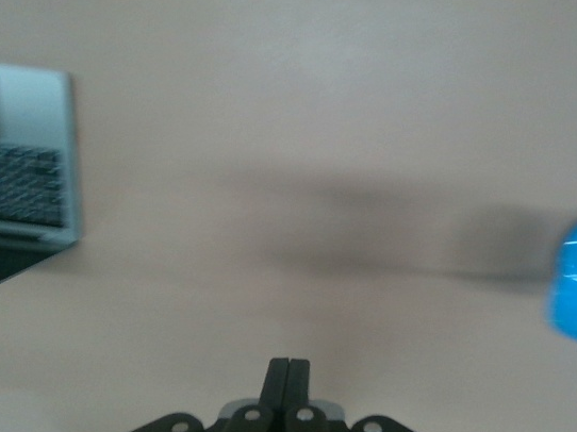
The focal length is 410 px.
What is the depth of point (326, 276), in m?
0.550
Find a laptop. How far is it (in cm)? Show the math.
Position in the image: (26, 163)
Edge pixels: (27, 67), (27, 265)
Size in pixels = 265 - 67 = 198 px
Real size ≈ 23.0 cm
Depth = focal length * real size / size in pixels = 410 * 23.0 / 198 = 47.6 cm
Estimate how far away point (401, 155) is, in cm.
49.6
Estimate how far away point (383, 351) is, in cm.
58.4
